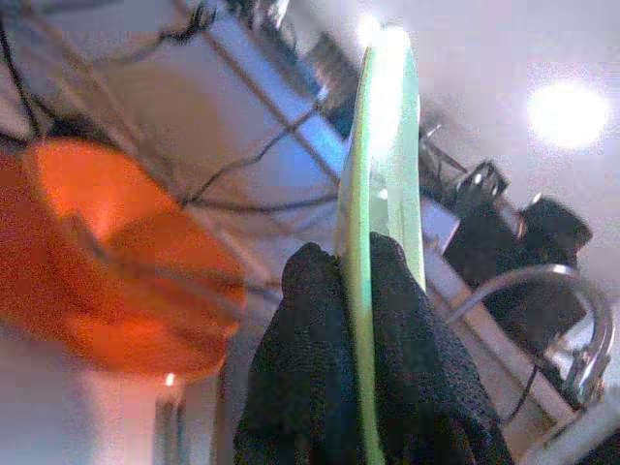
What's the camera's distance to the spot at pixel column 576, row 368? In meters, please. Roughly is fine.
0.40 m
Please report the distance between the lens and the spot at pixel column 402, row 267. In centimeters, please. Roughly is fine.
8 cm
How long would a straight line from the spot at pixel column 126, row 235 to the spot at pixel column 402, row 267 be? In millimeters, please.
326 mm
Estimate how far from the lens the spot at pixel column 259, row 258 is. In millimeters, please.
547 mm
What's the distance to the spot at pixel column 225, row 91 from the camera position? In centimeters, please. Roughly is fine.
47 cm
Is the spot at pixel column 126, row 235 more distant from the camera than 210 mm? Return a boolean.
True
